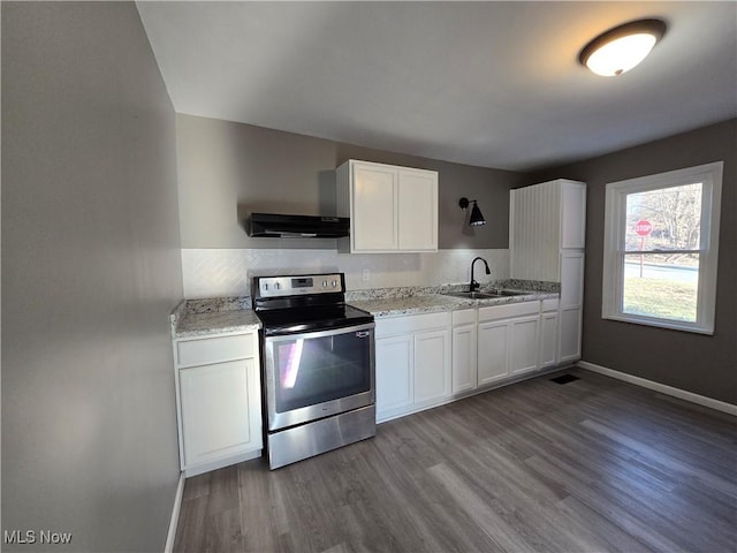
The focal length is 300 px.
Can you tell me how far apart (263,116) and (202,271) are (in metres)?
1.28

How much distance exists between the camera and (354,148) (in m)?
2.90

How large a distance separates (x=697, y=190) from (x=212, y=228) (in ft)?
13.7

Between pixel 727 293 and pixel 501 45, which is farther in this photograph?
pixel 727 293

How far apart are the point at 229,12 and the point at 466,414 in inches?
119

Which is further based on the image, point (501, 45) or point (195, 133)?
point (195, 133)

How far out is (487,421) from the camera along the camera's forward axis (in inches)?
97.7

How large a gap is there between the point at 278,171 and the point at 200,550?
247 centimetres

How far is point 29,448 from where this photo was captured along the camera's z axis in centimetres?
49

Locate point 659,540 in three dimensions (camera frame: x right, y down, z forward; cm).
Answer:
(138, 126, 144)

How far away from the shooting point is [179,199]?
228 centimetres

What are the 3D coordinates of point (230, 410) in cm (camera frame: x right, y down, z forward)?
(-88, 85, 193)

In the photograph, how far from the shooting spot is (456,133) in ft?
8.69

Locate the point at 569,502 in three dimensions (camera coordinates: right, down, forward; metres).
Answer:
(1.10, 1.24, 1.66)

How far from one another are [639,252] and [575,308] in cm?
83

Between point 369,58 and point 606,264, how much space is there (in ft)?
10.7

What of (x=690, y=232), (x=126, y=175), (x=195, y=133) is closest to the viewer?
(x=126, y=175)

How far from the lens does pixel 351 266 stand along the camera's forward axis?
115 inches

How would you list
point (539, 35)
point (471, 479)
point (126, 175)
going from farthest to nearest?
point (471, 479) > point (539, 35) > point (126, 175)

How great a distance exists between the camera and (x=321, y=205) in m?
2.77

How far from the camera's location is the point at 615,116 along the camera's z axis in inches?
93.4

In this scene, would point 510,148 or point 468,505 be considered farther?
point 510,148

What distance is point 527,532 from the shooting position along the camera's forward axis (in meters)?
1.49
